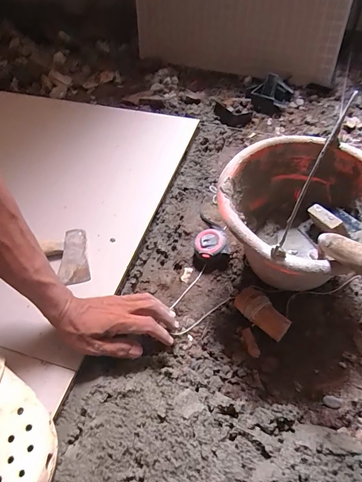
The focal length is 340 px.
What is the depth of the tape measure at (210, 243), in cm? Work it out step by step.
Endpoints: (194, 243), (226, 243)
Real size ~ 6.0 cm
Apparent size = 226 - 194 = 32 px
Distance = focal length * real size / apparent size = 340 * 6.0 / 32 = 63.8 cm
